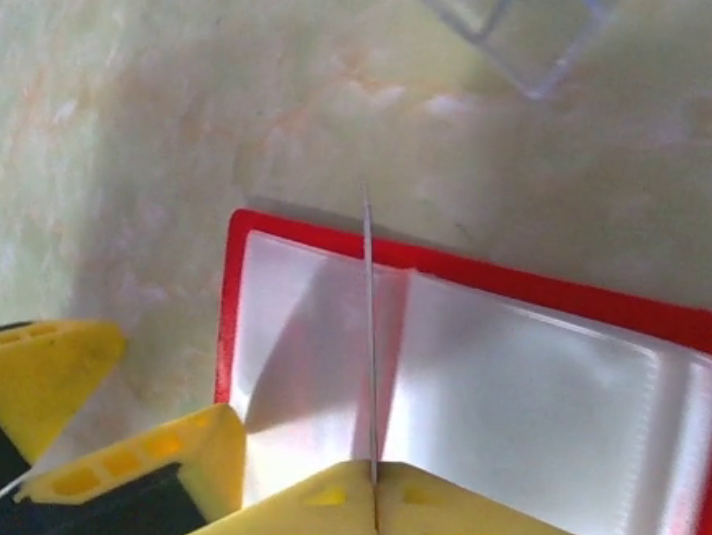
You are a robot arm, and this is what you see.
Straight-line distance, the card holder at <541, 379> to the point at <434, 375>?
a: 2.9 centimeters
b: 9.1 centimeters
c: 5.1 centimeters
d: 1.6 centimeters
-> a
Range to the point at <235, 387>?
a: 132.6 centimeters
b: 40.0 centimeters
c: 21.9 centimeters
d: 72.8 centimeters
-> c
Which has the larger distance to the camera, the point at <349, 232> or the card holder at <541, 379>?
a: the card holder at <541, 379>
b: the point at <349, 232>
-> b
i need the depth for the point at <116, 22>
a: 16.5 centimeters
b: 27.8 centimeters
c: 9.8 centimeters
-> b
